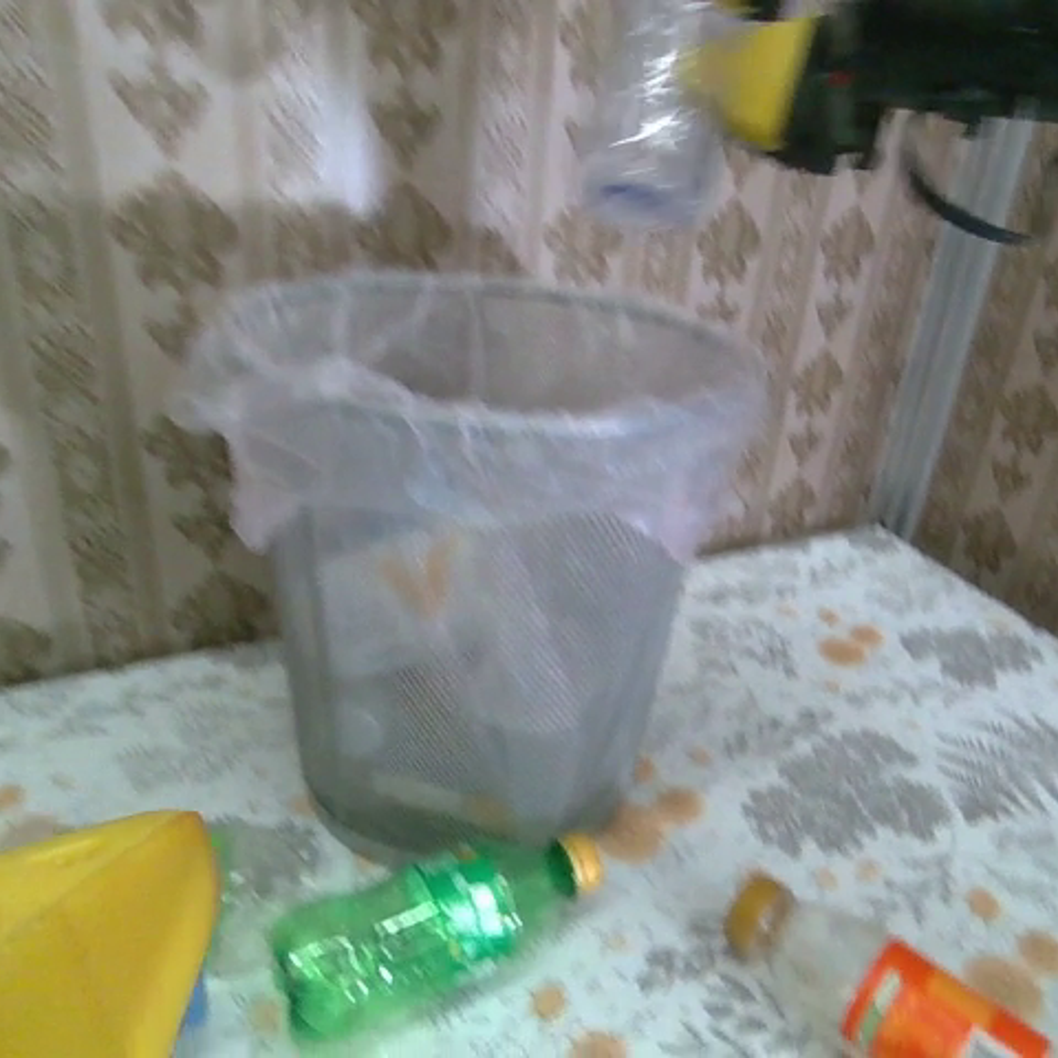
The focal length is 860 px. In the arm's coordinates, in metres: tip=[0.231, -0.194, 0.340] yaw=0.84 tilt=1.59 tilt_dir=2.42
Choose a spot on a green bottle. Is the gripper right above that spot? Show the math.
Green bottle: pixel (408, 937)
Spot straight below the gripper: below the picture
Gap right in the picture ~ -0.073 m
Gap up in the picture ~ 0.202 m
Picture right, in the arm's axes = (cos(yaw), sin(yaw)) = (cos(0.84), sin(0.84)) = (0.667, 0.745)
Picture up, in the arm's axes = (-sin(yaw), cos(yaw)) = (-0.745, 0.667)
Move = gap right * picture right + gap up * picture up = -0.073 * (0.667, 0.745) + 0.202 * (-0.745, 0.667) = (-0.199, 0.080) m
New position = tip + move = (0.231, -0.194) + (-0.199, 0.080) = (0.032, -0.114) m
Distance to move = sqrt((-0.199)**2 + 0.080**2) = 0.214 m
Lined up (within 0.02 m)? 0.214 >= 0.02, so no
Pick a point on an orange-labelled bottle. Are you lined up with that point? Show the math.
Orange-labelled bottle: pixel (915, 1003)
Spot straight below the gripper: below the picture
Gap right in the picture ~ 0.145 m
Gap up in the picture ~ 0.171 m
Picture right, in the arm's axes = (cos(yaw), sin(yaw)) = (cos(0.84), sin(0.84)) = (0.667, 0.745)
Picture up, in the arm's axes = (-sin(yaw), cos(yaw)) = (-0.745, 0.667)
Move = gap right * picture right + gap up * picture up = 0.145 * (0.667, 0.745) + 0.171 * (-0.745, 0.667) = (-0.031, 0.222) m
New position = tip + move = (0.231, -0.194) + (-0.031, 0.222) = (0.200, 0.028) m
Distance to move = sqrt((-0.031)**2 + 0.222**2) = 0.224 m
Lined up (within 0.02 m)? 0.224 >= 0.02, so no
